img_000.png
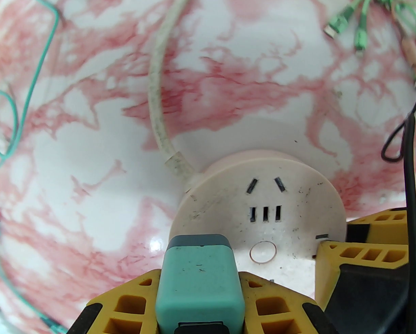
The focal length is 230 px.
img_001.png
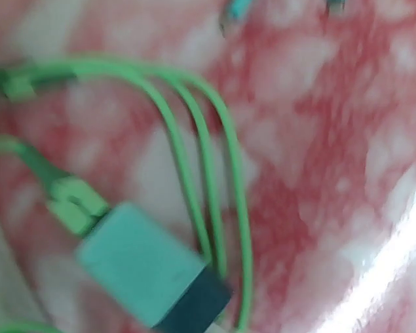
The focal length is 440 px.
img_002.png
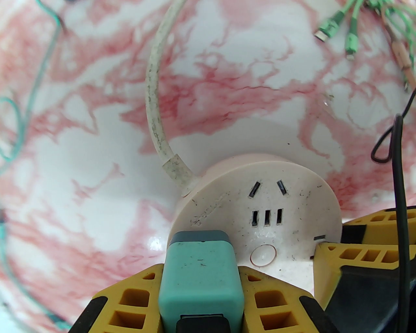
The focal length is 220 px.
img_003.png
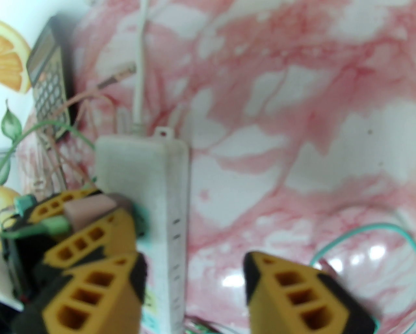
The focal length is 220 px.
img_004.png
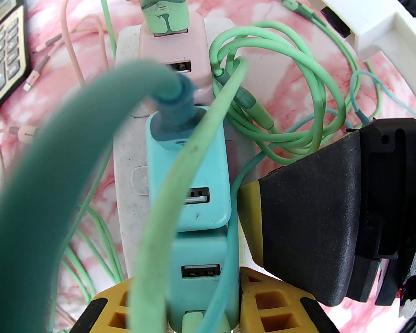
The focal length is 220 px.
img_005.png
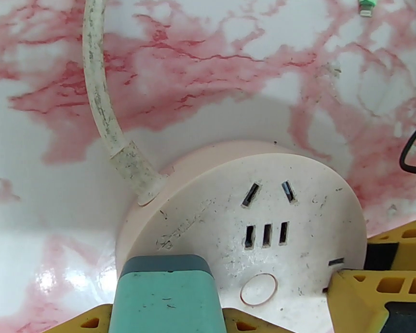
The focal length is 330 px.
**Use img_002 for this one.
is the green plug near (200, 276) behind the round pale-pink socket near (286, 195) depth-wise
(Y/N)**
N

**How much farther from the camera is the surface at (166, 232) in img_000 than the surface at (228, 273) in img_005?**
3.9 cm

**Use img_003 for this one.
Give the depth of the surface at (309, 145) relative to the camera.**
~11.0 cm

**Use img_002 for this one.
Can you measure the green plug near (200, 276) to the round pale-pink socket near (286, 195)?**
~5.7 cm

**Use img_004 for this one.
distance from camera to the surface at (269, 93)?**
~14.9 cm

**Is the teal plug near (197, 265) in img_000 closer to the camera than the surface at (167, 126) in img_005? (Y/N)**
Y

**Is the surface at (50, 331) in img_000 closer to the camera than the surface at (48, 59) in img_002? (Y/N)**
N

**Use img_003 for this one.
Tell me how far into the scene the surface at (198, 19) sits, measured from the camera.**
~13.6 cm

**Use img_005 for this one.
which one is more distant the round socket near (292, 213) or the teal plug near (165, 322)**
the round socket

